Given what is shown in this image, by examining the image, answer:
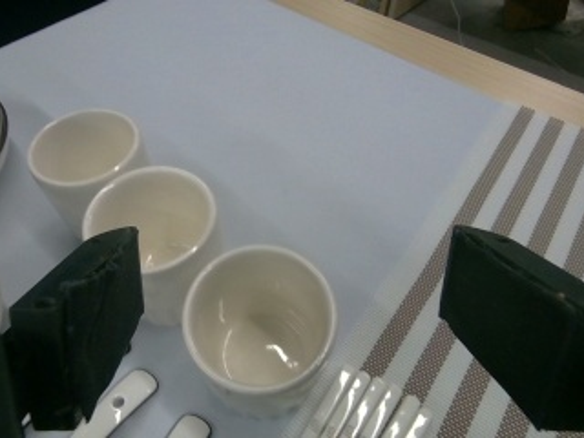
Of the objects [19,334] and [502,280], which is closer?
[19,334]

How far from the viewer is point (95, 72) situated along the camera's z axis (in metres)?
0.36

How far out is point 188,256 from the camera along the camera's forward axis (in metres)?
0.17

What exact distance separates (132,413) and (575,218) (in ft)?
0.99

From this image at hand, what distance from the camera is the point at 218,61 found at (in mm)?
377

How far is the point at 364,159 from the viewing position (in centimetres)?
30.7

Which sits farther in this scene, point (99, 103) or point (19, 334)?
point (99, 103)

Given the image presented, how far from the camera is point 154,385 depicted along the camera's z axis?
0.654ft

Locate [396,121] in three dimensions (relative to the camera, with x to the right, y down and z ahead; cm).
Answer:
(8.5, -8.0, 33.5)

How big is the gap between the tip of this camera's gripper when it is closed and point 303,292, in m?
0.07

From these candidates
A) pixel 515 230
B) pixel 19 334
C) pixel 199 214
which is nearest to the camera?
pixel 19 334

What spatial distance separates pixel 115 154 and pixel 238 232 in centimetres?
9.4

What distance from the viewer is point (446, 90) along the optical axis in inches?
14.22

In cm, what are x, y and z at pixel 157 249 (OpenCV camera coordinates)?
(-8.3, 1.9, 23.7)

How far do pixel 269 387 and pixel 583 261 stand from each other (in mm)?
228

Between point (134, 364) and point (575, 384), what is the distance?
19.8 centimetres

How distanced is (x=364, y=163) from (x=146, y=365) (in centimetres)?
20.4

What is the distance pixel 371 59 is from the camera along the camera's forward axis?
38.5 cm

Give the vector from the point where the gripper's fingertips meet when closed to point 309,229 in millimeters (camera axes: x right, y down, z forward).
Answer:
(13, 0, 155)

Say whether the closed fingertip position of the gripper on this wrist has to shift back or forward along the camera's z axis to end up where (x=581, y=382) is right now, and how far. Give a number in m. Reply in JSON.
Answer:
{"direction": "back", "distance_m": 0.044}

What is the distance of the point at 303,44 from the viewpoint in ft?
1.30

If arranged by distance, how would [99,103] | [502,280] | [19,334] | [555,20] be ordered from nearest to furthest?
[19,334] → [502,280] → [99,103] → [555,20]

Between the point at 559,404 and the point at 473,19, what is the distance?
6.423ft

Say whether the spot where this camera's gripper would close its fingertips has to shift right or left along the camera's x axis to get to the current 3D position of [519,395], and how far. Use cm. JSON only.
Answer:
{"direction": "right", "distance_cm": 4.4}

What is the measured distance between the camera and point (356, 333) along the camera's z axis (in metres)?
0.23

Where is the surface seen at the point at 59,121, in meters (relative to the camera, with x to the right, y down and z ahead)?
(-0.136, -0.057, 0.219)

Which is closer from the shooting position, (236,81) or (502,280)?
(502,280)
